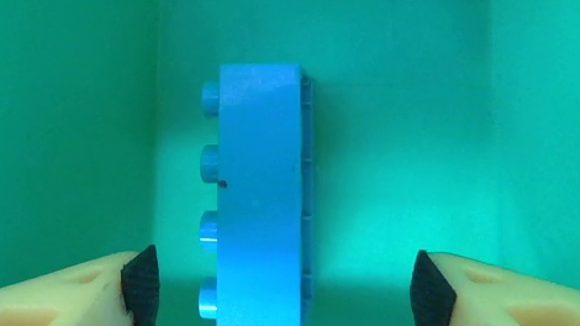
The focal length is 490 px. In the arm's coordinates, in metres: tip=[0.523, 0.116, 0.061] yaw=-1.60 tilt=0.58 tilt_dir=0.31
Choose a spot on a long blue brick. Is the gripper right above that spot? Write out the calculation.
Long blue brick: pixel (261, 211)
Where the gripper would land: (294, 259)
Error right in the image ≈ -0.007 m
Error up in the image ≈ 0.011 m
Image right, in the arm's axes = (cos(yaw), sin(yaw)) = (cos(-1.60), sin(-1.60)) = (-0.029, -1.000)
Image up, in the arm's axes = (-sin(yaw), cos(yaw)) = (1.000, -0.029)
Move = error right × image right + error up × image up = -0.007 × (-0.029, -1.000) + 0.011 × (1.000, -0.029) = (0.011, 0.007) m
Goal = tip + move = (0.523, 0.116) + (0.011, 0.007) = (0.534, 0.123) m
Length of the move = √(0.011² + 0.007²) = 0.013 m
Lined up (within 0.02 m)? 0.013 < 0.02, so yes
